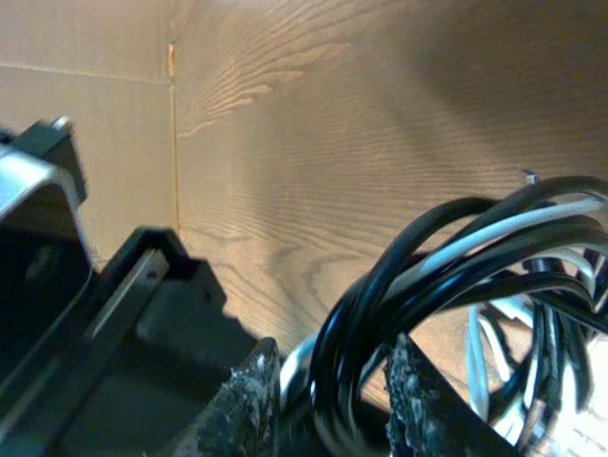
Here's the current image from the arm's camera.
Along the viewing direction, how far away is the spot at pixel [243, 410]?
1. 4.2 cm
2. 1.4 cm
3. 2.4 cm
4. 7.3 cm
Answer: 4
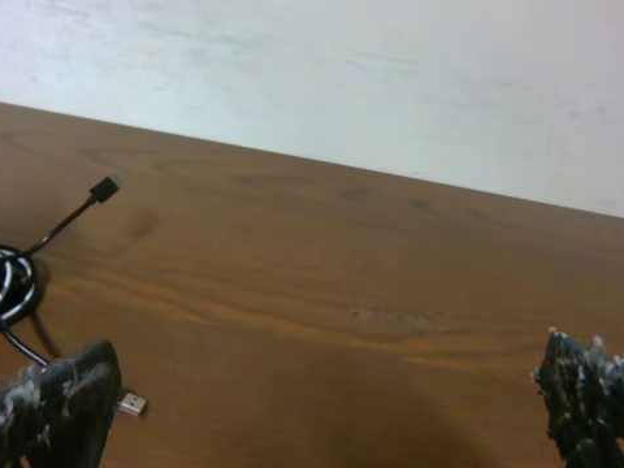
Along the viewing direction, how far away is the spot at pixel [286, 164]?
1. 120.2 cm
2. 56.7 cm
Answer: 2
